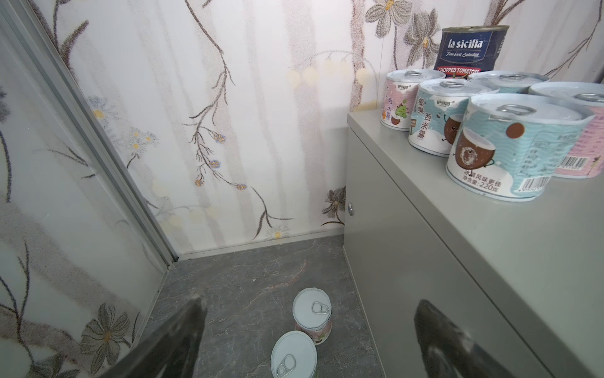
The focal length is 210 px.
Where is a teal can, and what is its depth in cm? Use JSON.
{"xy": [519, 133], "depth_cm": 15.1}
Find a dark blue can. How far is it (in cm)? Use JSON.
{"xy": [470, 45], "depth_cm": 26.9}
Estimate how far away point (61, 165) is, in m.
0.369
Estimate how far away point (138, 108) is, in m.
0.419
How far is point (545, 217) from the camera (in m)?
0.156
